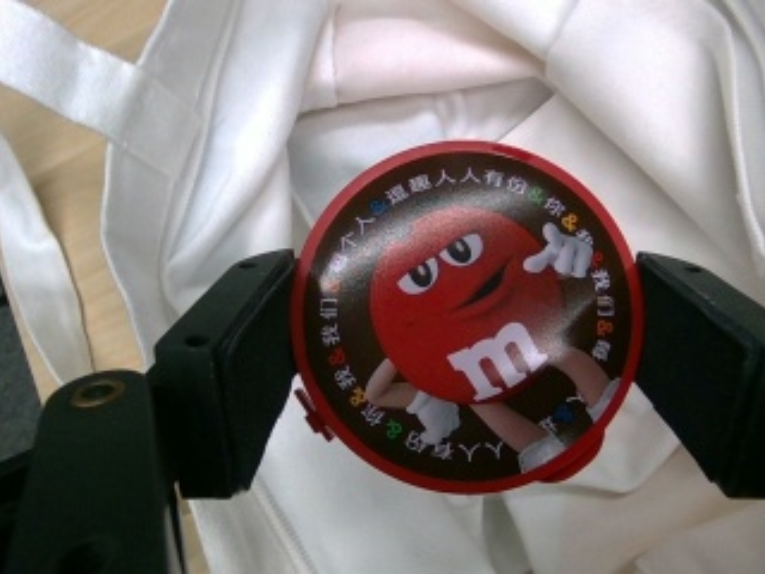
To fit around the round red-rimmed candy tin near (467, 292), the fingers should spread 5.8 centimetres.
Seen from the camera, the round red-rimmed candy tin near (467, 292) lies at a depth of 8.0 centimetres.
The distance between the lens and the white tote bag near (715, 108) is 19.0 centimetres.
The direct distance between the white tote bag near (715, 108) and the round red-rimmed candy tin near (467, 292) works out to 16.3 centimetres.
